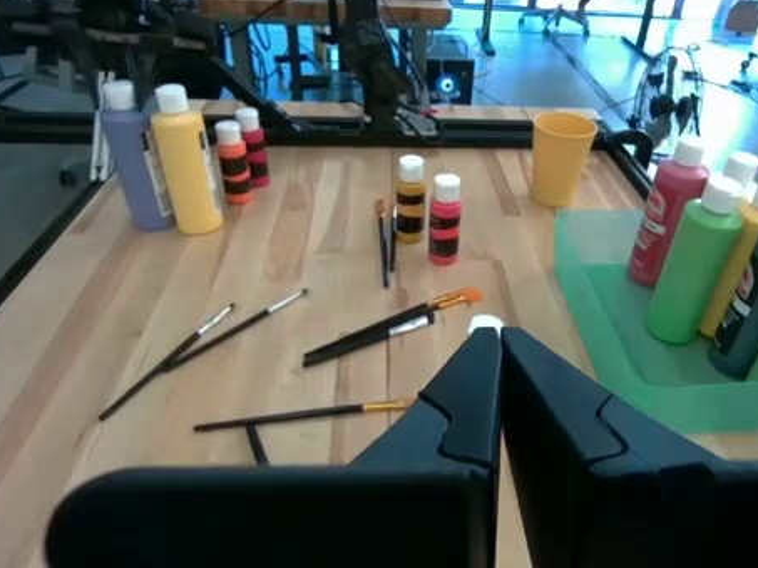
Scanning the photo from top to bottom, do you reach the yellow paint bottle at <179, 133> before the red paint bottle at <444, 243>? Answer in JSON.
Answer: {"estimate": "yes"}
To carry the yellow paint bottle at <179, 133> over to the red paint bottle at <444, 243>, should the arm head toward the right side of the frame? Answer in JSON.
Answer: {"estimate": "yes"}
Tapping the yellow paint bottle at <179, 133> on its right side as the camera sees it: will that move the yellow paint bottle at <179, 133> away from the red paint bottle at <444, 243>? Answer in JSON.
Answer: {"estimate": "yes"}
